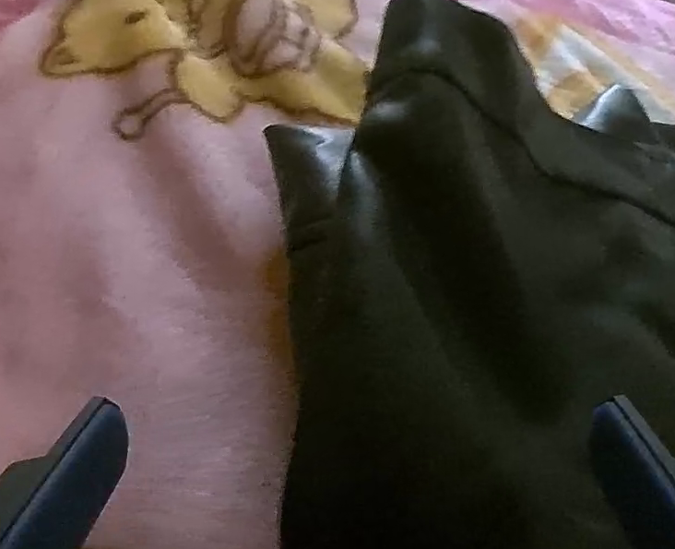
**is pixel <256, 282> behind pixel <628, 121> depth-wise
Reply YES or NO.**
NO

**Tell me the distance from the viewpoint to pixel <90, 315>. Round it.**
Roughly 0.18 metres

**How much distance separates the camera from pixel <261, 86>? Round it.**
Roughly 0.28 metres

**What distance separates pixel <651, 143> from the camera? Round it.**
Roughly 0.25 metres

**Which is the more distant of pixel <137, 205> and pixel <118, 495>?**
Pixel <137, 205>

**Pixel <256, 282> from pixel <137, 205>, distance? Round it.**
Roughly 0.06 metres

